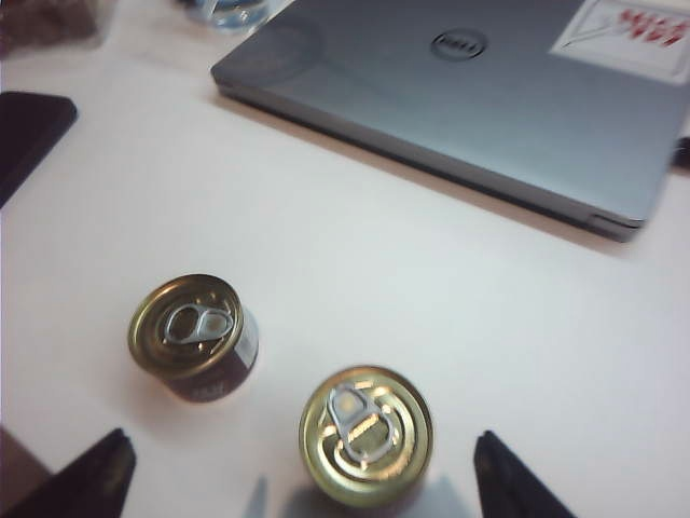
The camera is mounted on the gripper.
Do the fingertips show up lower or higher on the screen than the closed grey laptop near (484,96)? Lower
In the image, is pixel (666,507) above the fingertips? No
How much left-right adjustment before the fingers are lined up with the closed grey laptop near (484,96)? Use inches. 3.6 inches to the right
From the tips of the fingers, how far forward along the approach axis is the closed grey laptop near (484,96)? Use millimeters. Approximately 273 millimeters
